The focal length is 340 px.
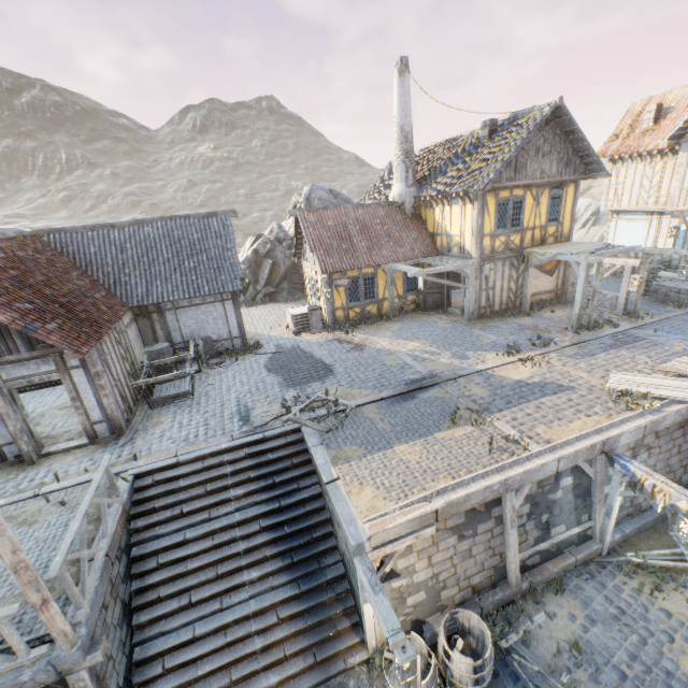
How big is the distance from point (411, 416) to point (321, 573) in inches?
177

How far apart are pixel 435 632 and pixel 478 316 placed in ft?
42.3

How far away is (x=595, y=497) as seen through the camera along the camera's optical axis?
863 centimetres

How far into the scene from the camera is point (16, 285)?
9250 millimetres

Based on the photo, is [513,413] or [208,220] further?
[208,220]

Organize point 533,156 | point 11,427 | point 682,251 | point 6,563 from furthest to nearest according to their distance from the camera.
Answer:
point 533,156 > point 682,251 > point 11,427 > point 6,563

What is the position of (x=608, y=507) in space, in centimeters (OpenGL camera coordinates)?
(649, -401, -842)

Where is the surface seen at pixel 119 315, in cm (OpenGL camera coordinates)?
(-769, 98, -1180)

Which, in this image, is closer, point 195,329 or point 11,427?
point 11,427

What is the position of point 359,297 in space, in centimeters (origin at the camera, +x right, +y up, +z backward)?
(80, 240, -1769)

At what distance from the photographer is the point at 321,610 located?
769 cm

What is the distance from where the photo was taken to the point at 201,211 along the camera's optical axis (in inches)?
2611

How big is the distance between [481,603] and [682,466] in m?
7.22

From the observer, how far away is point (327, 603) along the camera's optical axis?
25.6ft

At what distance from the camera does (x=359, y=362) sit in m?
13.6

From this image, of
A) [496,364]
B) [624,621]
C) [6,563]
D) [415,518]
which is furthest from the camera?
[496,364]

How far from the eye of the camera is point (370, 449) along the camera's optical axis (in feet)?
28.7

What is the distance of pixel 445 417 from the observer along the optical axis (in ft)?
31.8

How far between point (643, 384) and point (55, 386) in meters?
21.1

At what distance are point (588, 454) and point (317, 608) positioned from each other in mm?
7184

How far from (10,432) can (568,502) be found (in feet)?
47.9

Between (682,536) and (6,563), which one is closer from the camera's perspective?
(6,563)

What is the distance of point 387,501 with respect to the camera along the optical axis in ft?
23.5
